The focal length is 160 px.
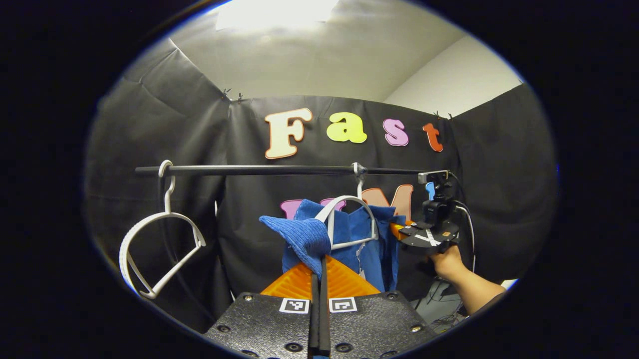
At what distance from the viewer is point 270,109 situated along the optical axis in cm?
82.0

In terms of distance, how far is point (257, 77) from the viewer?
1.48 meters

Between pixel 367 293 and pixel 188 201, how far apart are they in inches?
24.63

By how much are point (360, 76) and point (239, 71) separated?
5.062 ft

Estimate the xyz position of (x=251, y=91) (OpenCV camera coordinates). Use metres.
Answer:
(-0.937, -1.408, 1.753)

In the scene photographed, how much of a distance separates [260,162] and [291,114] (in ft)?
1.14

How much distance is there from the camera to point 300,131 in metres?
0.79

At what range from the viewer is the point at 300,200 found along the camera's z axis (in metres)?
0.72

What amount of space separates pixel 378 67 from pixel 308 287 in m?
2.30

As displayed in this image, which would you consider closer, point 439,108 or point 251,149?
point 251,149

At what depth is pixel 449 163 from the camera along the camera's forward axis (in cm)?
86.7

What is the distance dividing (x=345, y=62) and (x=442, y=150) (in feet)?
5.08

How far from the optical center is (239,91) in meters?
1.68

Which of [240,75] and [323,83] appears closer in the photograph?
[240,75]

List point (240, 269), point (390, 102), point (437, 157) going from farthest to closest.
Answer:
point (390, 102) → point (437, 157) → point (240, 269)

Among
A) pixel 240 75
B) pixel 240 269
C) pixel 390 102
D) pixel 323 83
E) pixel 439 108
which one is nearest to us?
pixel 240 269

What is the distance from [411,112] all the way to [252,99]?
43.81 inches

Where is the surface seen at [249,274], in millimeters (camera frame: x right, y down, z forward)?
(-331, 513, 591)

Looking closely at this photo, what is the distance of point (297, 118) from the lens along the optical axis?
2.656 feet

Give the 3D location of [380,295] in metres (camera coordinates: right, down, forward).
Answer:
(0.034, 0.072, 0.061)

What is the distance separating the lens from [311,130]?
2.641 feet

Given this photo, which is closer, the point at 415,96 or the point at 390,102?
the point at 415,96

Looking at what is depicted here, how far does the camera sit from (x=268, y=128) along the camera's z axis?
2.595ft
